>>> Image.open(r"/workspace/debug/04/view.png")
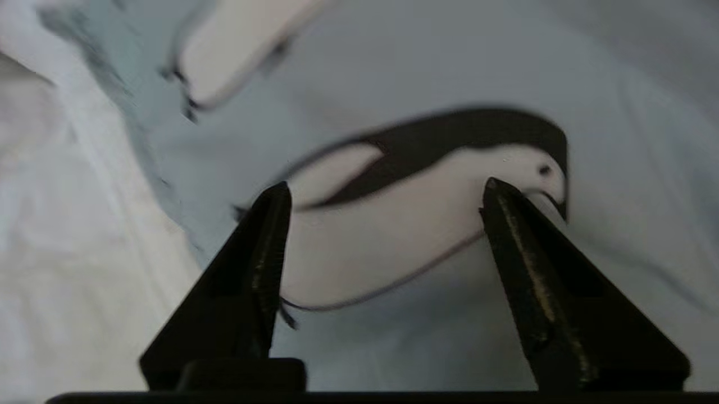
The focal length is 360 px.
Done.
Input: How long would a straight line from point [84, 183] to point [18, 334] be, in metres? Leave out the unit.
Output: 0.161
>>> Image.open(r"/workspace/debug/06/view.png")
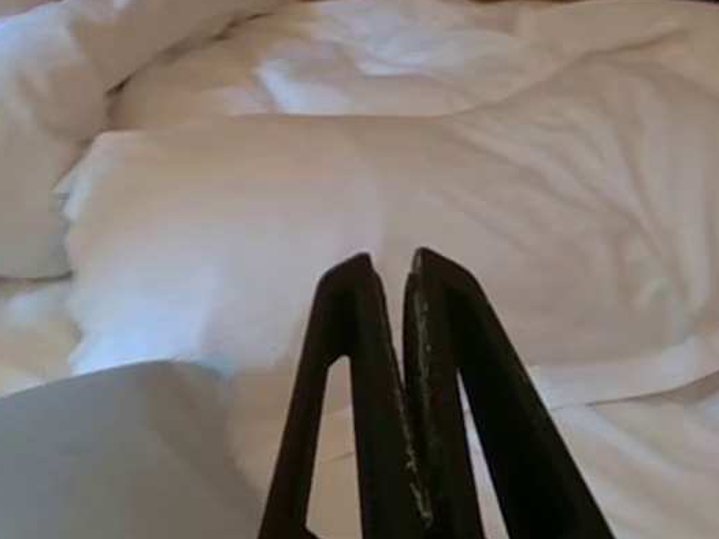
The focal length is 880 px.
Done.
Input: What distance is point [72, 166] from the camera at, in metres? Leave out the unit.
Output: 0.859
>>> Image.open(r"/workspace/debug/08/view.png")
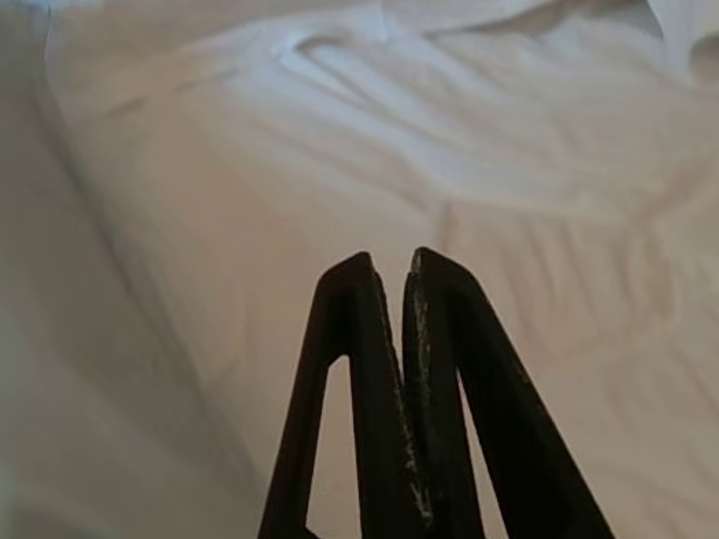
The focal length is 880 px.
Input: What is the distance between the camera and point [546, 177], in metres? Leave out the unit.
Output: 0.675
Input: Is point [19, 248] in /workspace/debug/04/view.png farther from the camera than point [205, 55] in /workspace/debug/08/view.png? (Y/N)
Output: N.
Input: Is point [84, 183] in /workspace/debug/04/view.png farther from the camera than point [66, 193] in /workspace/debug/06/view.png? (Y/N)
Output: N.
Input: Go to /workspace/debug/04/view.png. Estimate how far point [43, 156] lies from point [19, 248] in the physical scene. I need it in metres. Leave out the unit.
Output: 0.114
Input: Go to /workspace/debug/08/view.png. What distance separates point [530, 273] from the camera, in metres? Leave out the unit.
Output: 0.601
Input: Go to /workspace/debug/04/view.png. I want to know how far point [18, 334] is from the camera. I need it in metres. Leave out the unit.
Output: 0.328
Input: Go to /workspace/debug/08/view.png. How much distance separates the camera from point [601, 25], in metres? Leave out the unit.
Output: 0.823
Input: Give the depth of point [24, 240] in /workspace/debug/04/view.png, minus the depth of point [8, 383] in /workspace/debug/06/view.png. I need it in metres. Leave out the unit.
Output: -0.354
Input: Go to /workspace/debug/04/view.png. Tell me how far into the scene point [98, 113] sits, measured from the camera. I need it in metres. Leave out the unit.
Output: 0.341
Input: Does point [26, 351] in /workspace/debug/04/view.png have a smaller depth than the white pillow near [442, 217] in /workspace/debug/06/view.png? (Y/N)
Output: Y.
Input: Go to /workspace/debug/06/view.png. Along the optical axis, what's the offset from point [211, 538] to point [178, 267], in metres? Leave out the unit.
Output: 0.287
